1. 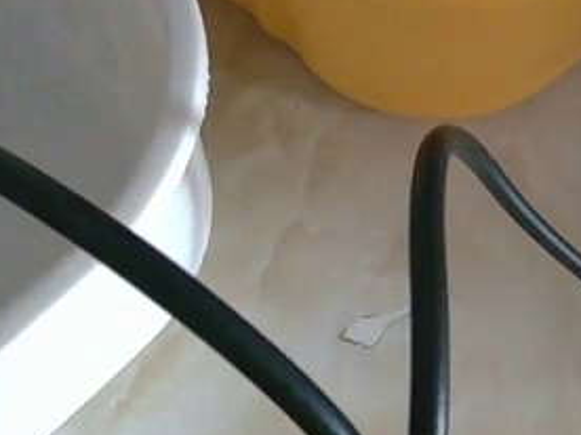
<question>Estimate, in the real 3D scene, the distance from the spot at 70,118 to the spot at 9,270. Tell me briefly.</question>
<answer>approx 3.9 centimeters</answer>
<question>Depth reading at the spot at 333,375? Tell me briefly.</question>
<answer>17.6 centimeters.</answer>
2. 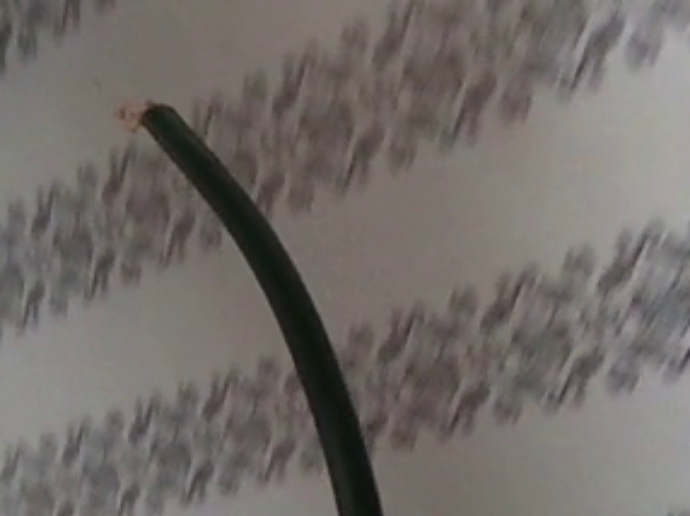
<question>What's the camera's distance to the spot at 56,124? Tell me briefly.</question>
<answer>About 53.7 centimeters.</answer>
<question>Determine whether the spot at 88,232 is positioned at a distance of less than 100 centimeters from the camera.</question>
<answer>yes</answer>
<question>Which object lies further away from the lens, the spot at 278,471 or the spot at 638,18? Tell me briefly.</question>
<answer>That's the spot at 278,471.</answer>
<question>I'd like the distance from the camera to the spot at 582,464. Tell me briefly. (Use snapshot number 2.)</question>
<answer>The spot at 582,464 sits about 45.2 centimeters away.</answer>
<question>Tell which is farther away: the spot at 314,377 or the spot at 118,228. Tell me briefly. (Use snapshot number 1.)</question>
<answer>The more distant is the spot at 314,377.</answer>
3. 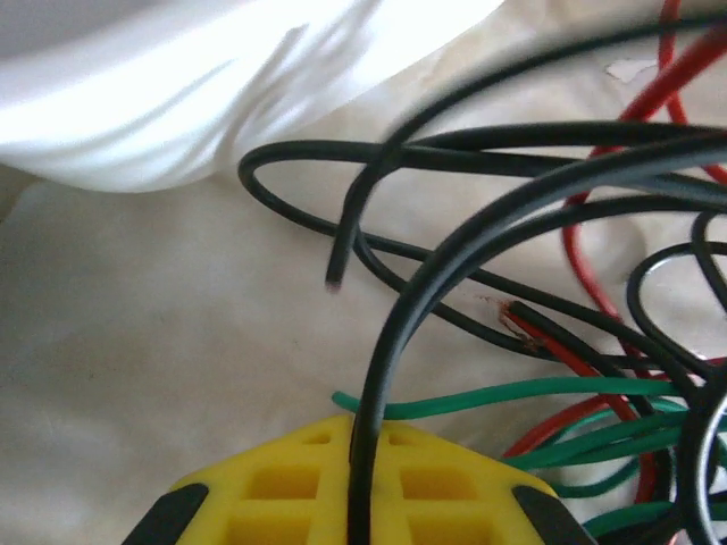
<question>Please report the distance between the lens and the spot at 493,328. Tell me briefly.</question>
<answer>10.8 centimeters from the camera.</answer>
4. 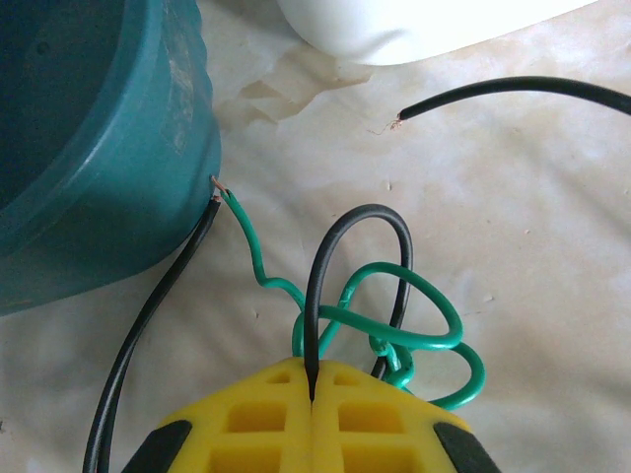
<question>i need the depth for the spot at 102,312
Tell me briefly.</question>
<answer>13.0 centimeters from the camera.</answer>
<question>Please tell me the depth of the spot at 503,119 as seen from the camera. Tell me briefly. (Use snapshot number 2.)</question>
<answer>Its depth is about 43.2 centimeters.</answer>
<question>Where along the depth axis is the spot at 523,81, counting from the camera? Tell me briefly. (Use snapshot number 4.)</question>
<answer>I'd estimate 11.4 centimeters.</answer>
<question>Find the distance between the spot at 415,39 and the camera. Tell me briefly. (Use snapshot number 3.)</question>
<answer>It's 11.0 centimeters away.</answer>
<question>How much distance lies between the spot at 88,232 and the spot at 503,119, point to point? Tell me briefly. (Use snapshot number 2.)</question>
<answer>roughly 25.0 centimeters</answer>
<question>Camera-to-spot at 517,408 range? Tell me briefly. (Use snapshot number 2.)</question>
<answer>Estimated at 46.0 centimeters.</answer>
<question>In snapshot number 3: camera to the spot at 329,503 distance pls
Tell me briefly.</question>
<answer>6.0 centimeters.</answer>
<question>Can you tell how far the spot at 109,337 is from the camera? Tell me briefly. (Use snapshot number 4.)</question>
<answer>Estimated at 12.7 centimeters.</answer>
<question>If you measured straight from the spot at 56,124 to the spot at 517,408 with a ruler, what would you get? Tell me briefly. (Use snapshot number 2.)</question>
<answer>approx 29.5 centimeters</answer>
